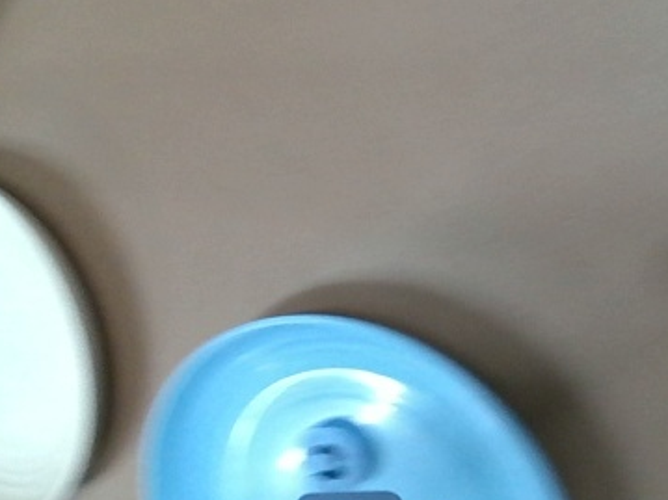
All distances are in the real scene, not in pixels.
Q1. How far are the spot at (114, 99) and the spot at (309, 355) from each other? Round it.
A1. 0.14 m

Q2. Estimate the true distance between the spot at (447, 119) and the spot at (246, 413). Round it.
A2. 0.14 m

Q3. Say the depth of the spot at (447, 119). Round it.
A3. 0.24 m

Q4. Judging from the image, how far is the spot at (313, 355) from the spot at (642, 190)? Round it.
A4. 0.13 m

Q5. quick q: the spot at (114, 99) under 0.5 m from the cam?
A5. yes

